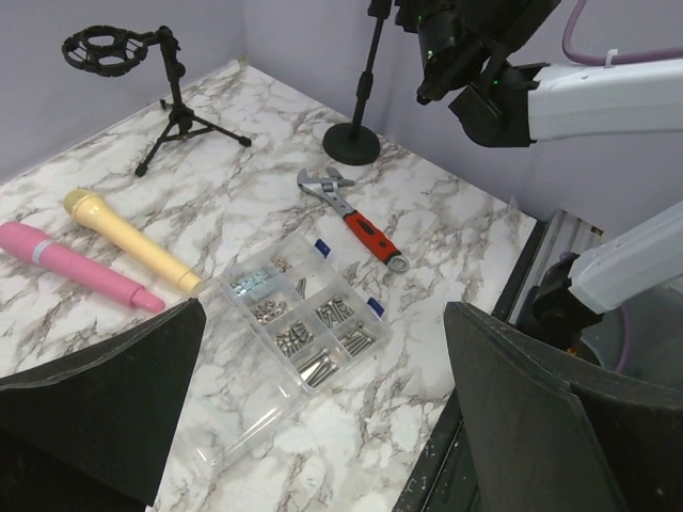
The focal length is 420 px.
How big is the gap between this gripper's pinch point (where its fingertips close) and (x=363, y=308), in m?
0.42

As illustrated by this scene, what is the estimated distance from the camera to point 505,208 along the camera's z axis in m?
0.77

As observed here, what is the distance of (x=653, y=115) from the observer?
1.089 ft

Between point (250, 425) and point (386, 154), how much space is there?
54.7cm

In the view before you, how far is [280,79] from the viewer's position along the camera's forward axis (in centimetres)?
94.0

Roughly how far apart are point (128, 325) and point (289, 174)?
1.172 ft

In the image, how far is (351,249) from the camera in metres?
0.65

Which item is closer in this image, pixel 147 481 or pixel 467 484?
pixel 147 481

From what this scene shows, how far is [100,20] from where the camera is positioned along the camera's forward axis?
631 mm

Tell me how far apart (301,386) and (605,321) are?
1.591 ft

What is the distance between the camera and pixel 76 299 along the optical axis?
533 mm

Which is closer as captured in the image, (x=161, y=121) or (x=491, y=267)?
(x=491, y=267)

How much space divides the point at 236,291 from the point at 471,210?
0.44 meters

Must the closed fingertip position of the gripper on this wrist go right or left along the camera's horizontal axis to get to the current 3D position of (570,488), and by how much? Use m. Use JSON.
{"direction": "right", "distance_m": 0.045}

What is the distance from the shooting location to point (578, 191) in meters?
0.74

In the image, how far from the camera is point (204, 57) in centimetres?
84.5

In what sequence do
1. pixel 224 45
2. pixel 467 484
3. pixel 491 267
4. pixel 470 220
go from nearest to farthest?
1. pixel 467 484
2. pixel 491 267
3. pixel 470 220
4. pixel 224 45

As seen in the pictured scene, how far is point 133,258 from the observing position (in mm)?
581

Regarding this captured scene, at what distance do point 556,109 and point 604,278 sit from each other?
7.82 inches

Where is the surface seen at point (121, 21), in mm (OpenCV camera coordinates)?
(-356, -382, 660)

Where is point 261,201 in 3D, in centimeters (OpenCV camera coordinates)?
(-13.4, -9.8, 68.3)

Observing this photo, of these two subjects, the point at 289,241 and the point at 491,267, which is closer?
the point at 289,241

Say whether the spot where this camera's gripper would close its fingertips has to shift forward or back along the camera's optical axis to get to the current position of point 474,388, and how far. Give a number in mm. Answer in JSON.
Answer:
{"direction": "back", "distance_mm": 32}

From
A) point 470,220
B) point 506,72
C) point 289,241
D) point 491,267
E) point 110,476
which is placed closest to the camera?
point 110,476

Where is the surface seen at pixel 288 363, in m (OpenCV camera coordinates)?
(-0.070, 0.128, 0.523)

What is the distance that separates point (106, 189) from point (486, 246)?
620 millimetres

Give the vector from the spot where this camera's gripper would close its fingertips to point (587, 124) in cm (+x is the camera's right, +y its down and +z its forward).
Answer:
(21.7, -13.7, 20.8)
